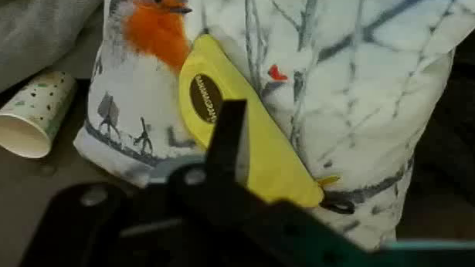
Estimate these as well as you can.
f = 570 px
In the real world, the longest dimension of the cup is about 12 centimeters.
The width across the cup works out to 7 centimeters.
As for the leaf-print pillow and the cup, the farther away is the cup.
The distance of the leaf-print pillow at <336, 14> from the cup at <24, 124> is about 48 centimeters.
